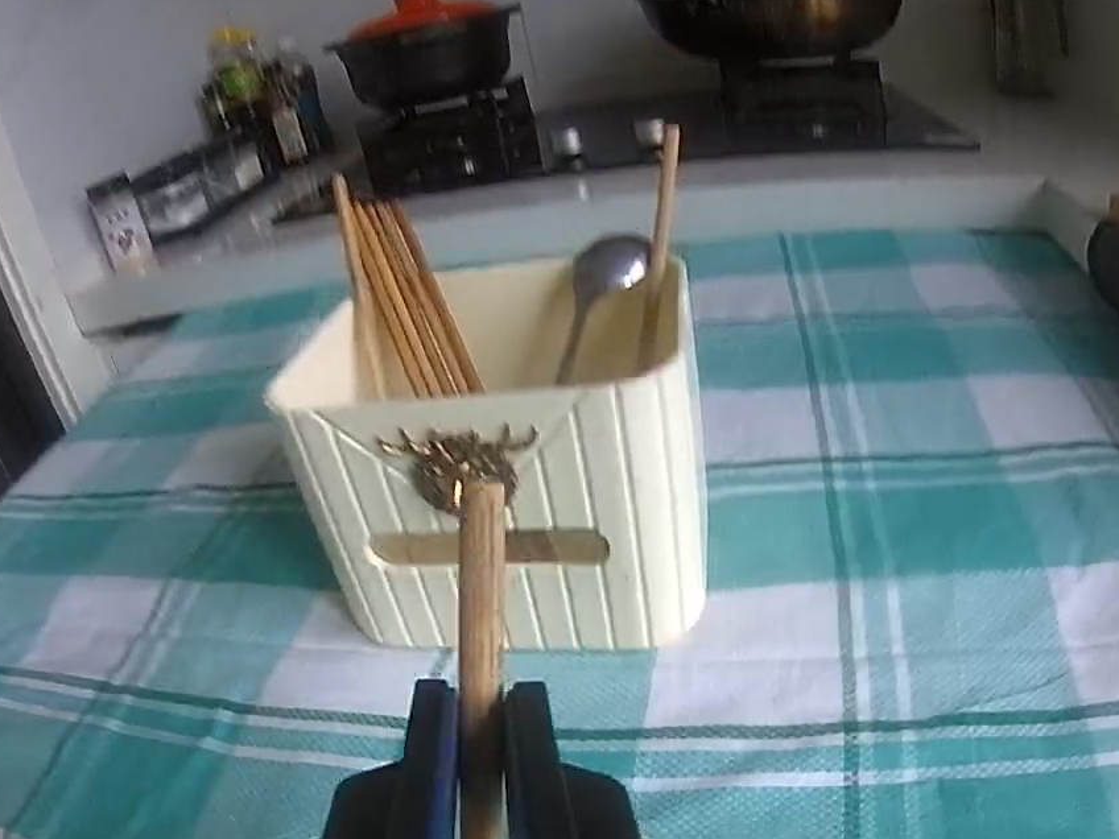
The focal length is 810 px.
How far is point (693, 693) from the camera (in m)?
0.304
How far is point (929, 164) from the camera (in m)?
0.615
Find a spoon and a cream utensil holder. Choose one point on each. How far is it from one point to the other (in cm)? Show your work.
Spoon: at (616, 263), depth: about 34.8 cm
Cream utensil holder: at (608, 483), depth: about 28.1 cm
Offset in the image plane: about 10.0 cm
Depth offset = 34.8 - 28.1 = 6.7 cm
Distance = sqrt(offset in the image plane^2 + depth offset^2) = sqrt(10.0^2 + 6.7^2) = 12.0 cm
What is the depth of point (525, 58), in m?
1.126
